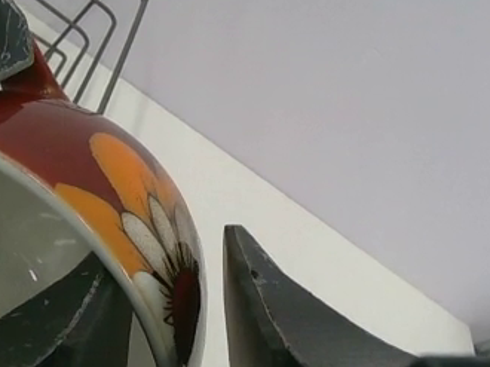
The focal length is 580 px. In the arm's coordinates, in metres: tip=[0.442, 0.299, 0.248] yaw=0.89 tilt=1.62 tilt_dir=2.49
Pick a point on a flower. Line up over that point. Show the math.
Flower: pixel (150, 234)
Where the gripper would land: (180, 239)
Error right in the picture ~ -0.020 m
Error up in the picture ~ -0.017 m
Picture right, in the arm's axes = (cos(yaw), sin(yaw)) = (cos(0.89), sin(0.89)) = (0.629, 0.777)
Picture up, in the arm's axes = (-sin(yaw), cos(yaw)) = (-0.777, 0.629)
Move = error right * picture right + error up * picture up = -0.020 * (0.629, 0.777) + (-0.017) * (-0.777, 0.629) = (0.001, -0.026) m
Goal = tip + move = (0.442, 0.299) + (0.001, -0.026) = (0.443, 0.273) m
Length of the move = sqrt(0.001**2 + (-0.026)**2) = 0.026 m
Lined up before the move (within 0.02 m)? 0.026 >= 0.02, so no
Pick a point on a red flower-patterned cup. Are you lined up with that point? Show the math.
Red flower-patterned cup: pixel (27, 182)
Where the gripper would land: (180, 239)
Error right in the picture ~ -0.047 m
Error up in the picture ~ -0.018 m (measured in the arm's xy plane; from this camera angle, the point appears above the landing spot)
Picture right, in the arm's axes = (cos(yaw), sin(yaw)) = (cos(0.89), sin(0.89)) = (0.629, 0.777)
Picture up, in the arm's axes = (-sin(yaw), cos(yaw)) = (-0.777, 0.629)
Move = error right * picture right + error up * picture up = -0.047 * (0.629, 0.777) + (-0.018) * (-0.777, 0.629) = (-0.016, -0.048) m
Goal = tip + move = (0.442, 0.299) + (-0.016, -0.048) = (0.426, 0.251) m
Length of the move = sqrt((-0.016)**2 + (-0.048)**2) = 0.051 m
Lined up (within 0.02 m)? 0.051 >= 0.02, so no
